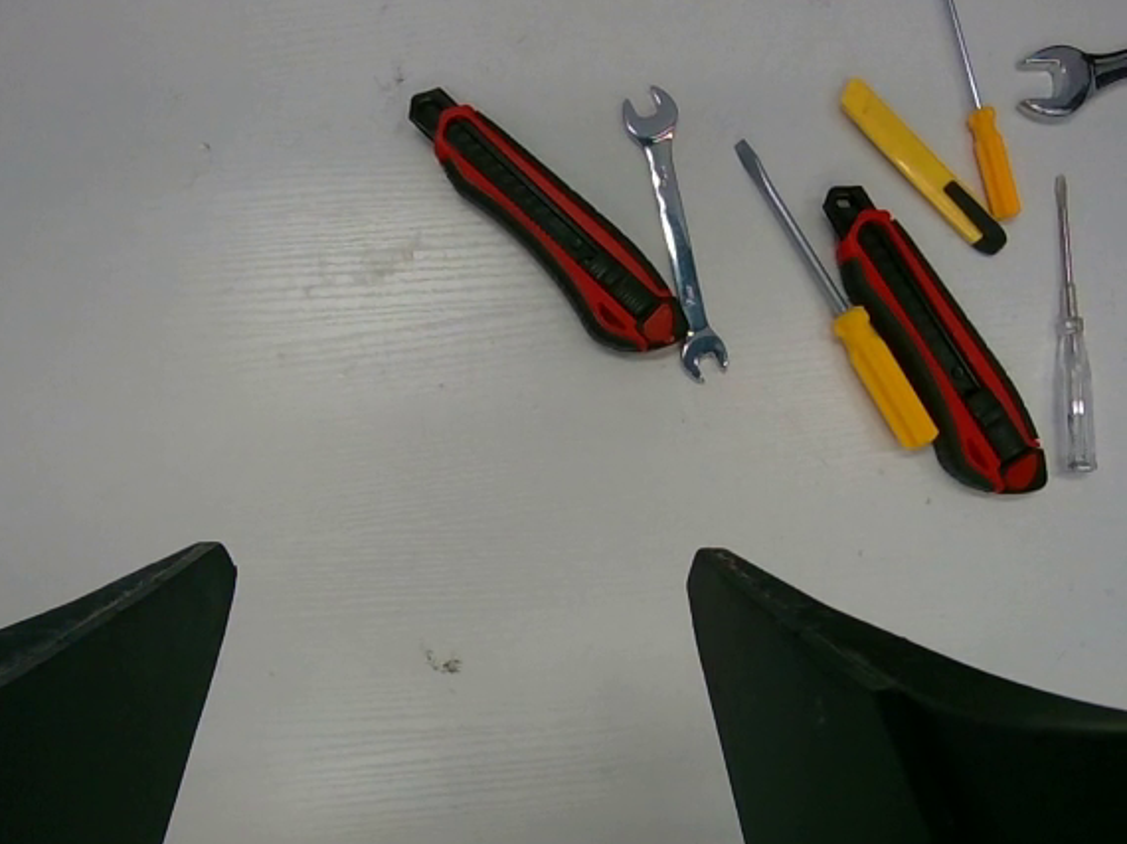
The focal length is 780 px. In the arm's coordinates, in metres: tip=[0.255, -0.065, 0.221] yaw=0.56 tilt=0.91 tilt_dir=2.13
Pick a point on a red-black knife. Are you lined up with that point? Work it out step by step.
Red-black knife: at (544, 220)
Going straight down, the gripper lands at: (477, 523)
Offset right in the image ≈ 0.029 m
Offset up in the image ≈ 0.133 m
Image right, in the arm's axes = (cos(yaw), sin(yaw)) = (cos(0.56), sin(0.56)) = (0.847, 0.531)
Image up, in the arm's axes = (-sin(yaw), cos(yaw)) = (-0.531, 0.847)
Move = offset right × image right + offset up × image up = 0.029 × (0.847, 0.531) + 0.133 × (-0.531, 0.847) = (-0.046, 0.128) m
Target = tip + move = (0.255, -0.065) + (-0.046, 0.128) = (0.209, 0.063) m
Distance to move = √((-0.046)² + 0.128²) = 0.136 m
Lined up (within 0.02 m)? 0.136 ≥ 0.02, so no
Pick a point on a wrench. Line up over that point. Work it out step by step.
Wrench: at (673, 228)
Going straight down, the gripper lands at: (477, 523)
Offset right in the image ≈ 0.089 m
Offset up in the image ≈ 0.135 m
Image right, in the arm's axes = (cos(yaw), sin(yaw)) = (cos(0.56), sin(0.56)) = (0.847, 0.531)
Image up, in the arm's axes = (-sin(yaw), cos(yaw)) = (-0.531, 0.847)
Move = offset right × image right + offset up × image up = 0.089 × (0.847, 0.531) + 0.135 × (-0.531, 0.847) = (0.004, 0.162) m
Target = tip + move = (0.255, -0.065) + (0.004, 0.162) = (0.259, 0.097) m
Distance to move = √(0.004² + 0.162²) = 0.162 m
Lined up already (within 0.02 m)? 0.162 ≥ 0.02, so no
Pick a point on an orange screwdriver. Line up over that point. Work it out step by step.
Orange screwdriver: at (839, 303)
Going straight down, the gripper lands at: (477, 523)
Offset right in the image ≈ 0.164 m
Offset up in the image ≈ 0.100 m
Image right, in the arm's axes = (cos(yaw), sin(yaw)) = (cos(0.56), sin(0.56)) = (0.847, 0.531)
Image up, in the arm's axes = (-sin(yaw), cos(yaw)) = (-0.531, 0.847)
Move = offset right × image right + offset up × image up = 0.164 × (0.847, 0.531) + 0.100 × (-0.531, 0.847) = (0.086, 0.172) m
Target = tip + move = (0.255, -0.065) + (0.086, 0.172) = (0.341, 0.107) m
Distance to move = √(0.086² + 0.172²) = 0.192 m
Lined up already (within 0.02 m)? 0.192 ≥ 0.02, so no
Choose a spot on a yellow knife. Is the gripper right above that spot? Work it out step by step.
Yellow knife: at (922, 163)
Going straight down, the gripper lands at: (477, 523)
Offset right in the image ≈ 0.199 m
Offset up in the image ≈ 0.162 m
Image right, in the arm's axes = (cos(yaw), sin(yaw)) = (cos(0.56), sin(0.56)) = (0.847, 0.531)
Image up, in the arm's axes = (-sin(yaw), cos(yaw)) = (-0.531, 0.847)
Move = offset right × image right + offset up × image up = 0.199 × (0.847, 0.531) + 0.162 × (-0.531, 0.847) = (0.083, 0.243) m
Target = tip + move = (0.255, -0.065) + (0.083, 0.243) = (0.338, 0.178) m
Distance to move = √(0.083² + 0.243²) = 0.257 m
Lined up (within 0.02 m)? 0.257 ≥ 0.02, so no
